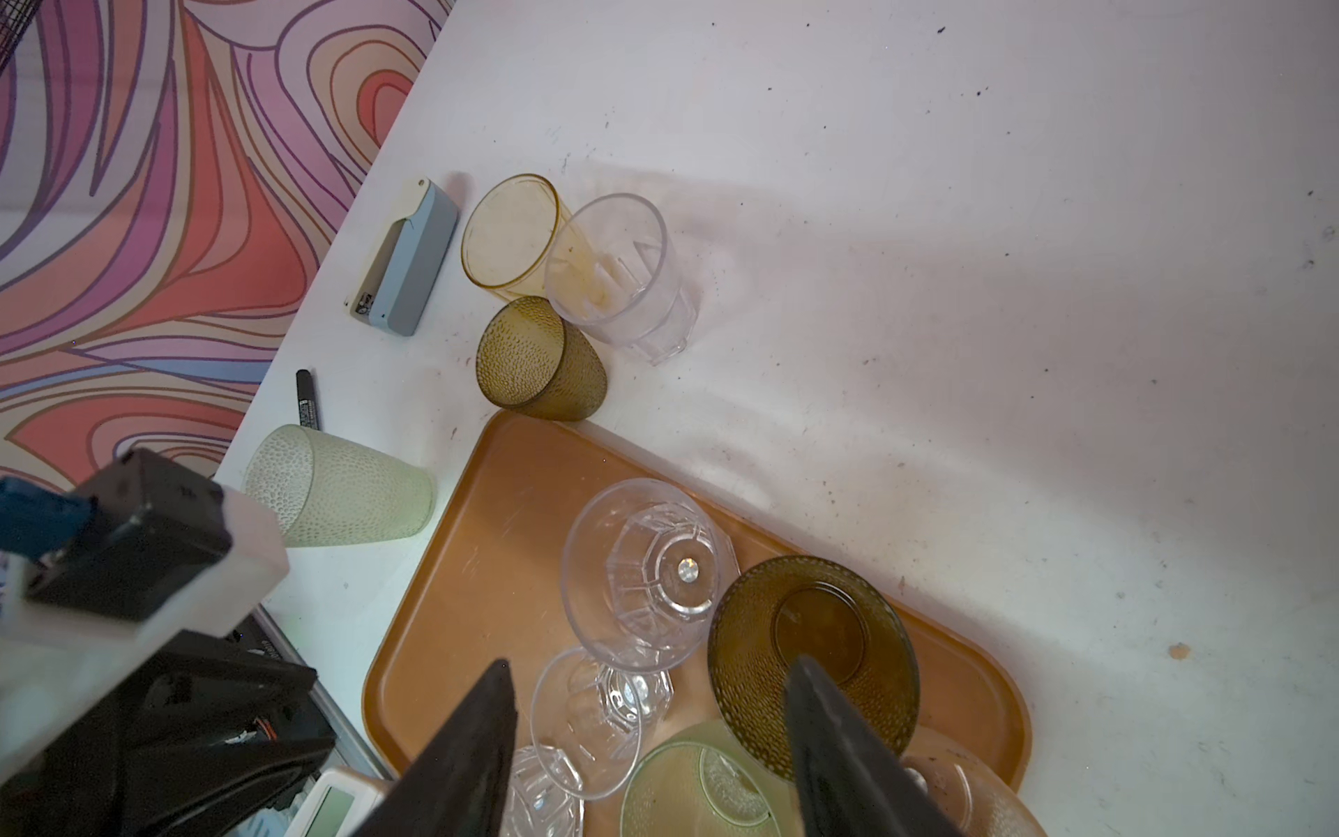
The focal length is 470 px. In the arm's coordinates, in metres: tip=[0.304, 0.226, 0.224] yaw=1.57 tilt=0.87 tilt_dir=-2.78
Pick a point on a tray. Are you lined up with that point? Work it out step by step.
Tray: at (481, 608)
Where the gripper would land if it went straight down: (746, 634)
Error right in the image ≈ -0.220 m
Error up in the image ≈ 0.006 m
Image right, in the arm's axes = (cos(yaw), sin(yaw)) = (cos(1.57), sin(1.57)) = (0.001, 1.000)
Image up, in the arm's axes = (-sin(yaw), cos(yaw)) = (-1.000, 0.001)
Move = error right × image right + error up × image up = -0.220 × (0.001, 1.000) + 0.006 × (-1.000, 0.001) = (-0.006, -0.220) m
Goal = tip + move = (0.304, 0.226) + (-0.006, -0.220) = (0.298, 0.006) m
Distance to move = √((-0.006)² + (-0.220)²) = 0.220 m
Lined up (within 0.02 m)? 0.220 ≥ 0.02, so no
